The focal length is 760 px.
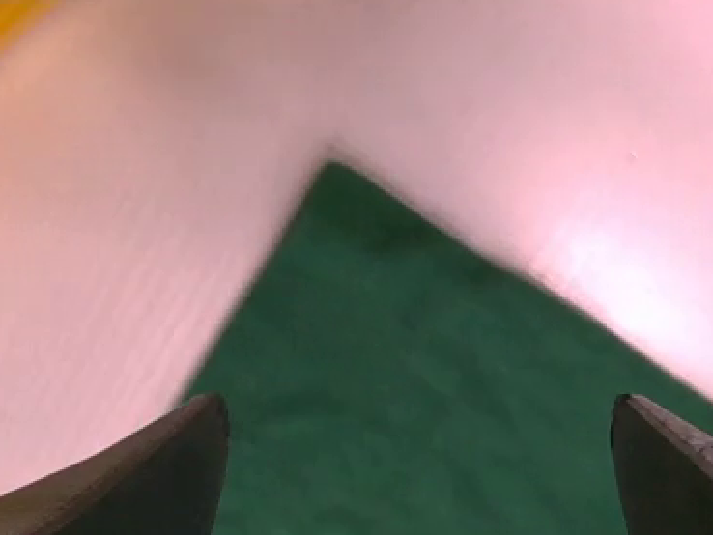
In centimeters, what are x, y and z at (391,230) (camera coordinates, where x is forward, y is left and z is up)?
(23.3, -1.1, 1.1)

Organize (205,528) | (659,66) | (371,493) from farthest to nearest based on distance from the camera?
1. (371,493)
2. (659,66)
3. (205,528)

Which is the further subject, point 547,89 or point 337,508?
point 337,508

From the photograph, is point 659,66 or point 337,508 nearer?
point 659,66

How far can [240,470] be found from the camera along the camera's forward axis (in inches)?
9.97

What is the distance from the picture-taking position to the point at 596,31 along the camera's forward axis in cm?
21.6

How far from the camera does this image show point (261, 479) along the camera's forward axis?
0.834ft

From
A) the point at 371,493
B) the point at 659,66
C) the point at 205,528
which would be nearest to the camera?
the point at 205,528

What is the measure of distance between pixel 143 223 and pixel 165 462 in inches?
5.18

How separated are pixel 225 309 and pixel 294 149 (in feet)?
0.18

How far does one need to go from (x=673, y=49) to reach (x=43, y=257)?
197mm

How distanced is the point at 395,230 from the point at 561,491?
0.344 ft

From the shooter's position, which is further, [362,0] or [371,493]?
[371,493]

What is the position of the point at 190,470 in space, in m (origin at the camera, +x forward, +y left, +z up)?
(0.127, 0.028, -0.034)

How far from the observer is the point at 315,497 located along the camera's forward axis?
25.5 centimetres

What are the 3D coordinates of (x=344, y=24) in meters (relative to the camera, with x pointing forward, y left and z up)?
(0.219, 0.003, 0.068)

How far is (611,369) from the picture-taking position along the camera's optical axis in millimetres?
238

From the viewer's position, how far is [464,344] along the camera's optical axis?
0.24 m

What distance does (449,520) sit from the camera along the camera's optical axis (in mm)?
254

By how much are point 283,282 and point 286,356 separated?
24 millimetres

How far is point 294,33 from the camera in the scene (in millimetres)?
221

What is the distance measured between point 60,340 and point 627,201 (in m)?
0.18

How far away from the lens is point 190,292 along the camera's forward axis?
0.24 metres
